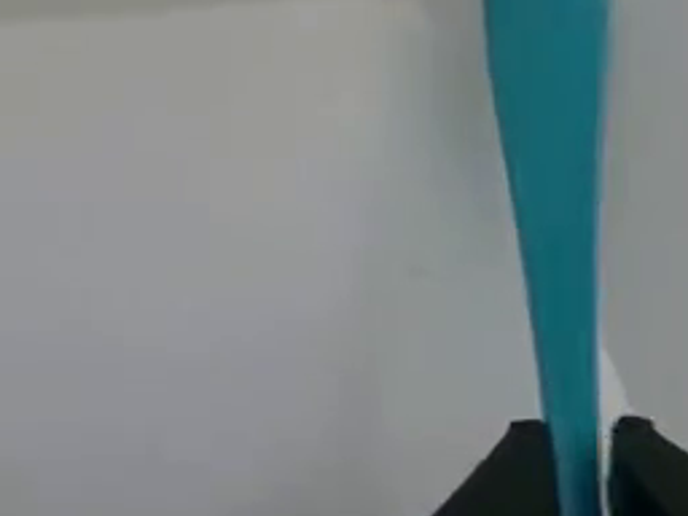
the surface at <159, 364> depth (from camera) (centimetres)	12
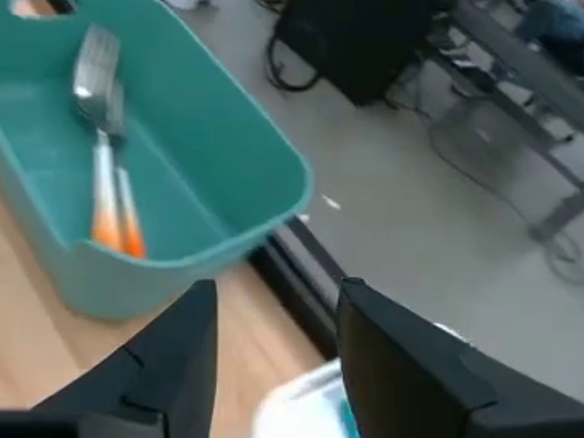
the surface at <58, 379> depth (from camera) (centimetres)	24
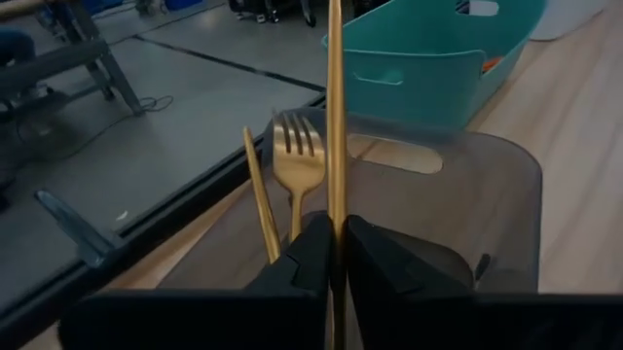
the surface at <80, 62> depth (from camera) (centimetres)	192
